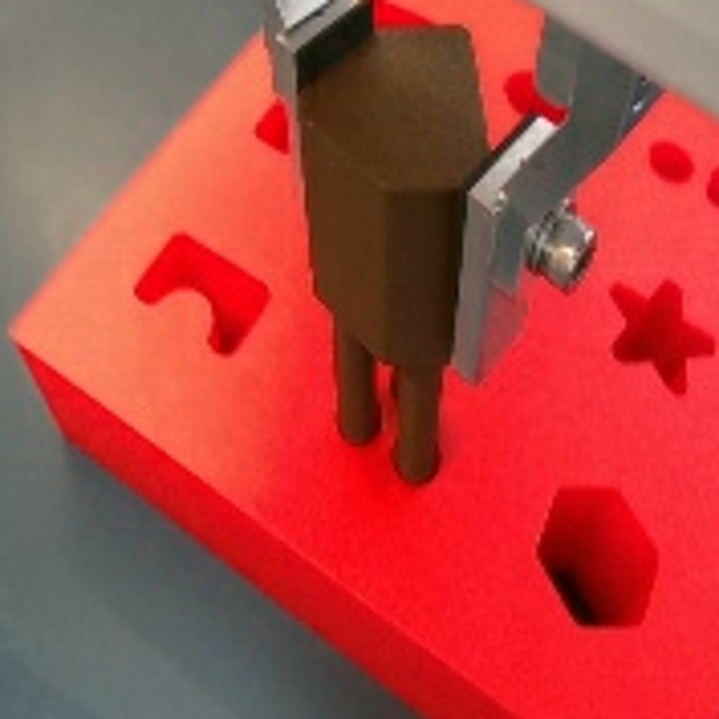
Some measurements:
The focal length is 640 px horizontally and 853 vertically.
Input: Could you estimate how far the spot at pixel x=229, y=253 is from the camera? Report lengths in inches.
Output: About 9 in.
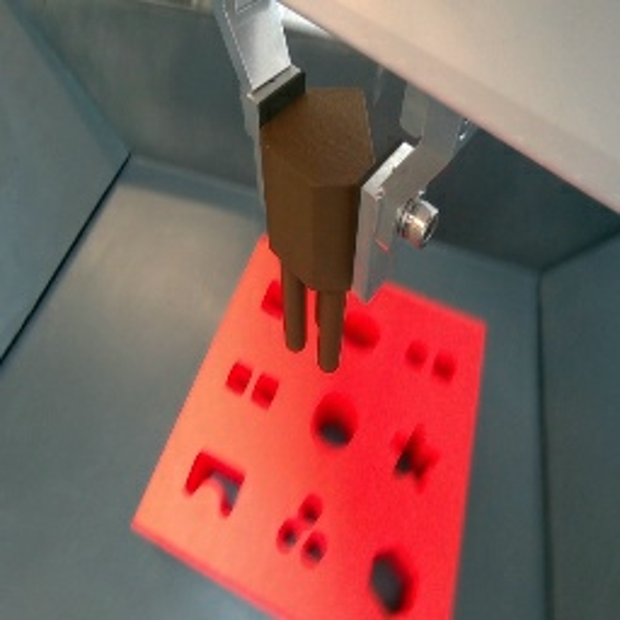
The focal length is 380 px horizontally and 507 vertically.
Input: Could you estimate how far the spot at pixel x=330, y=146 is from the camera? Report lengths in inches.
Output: About 5 in.
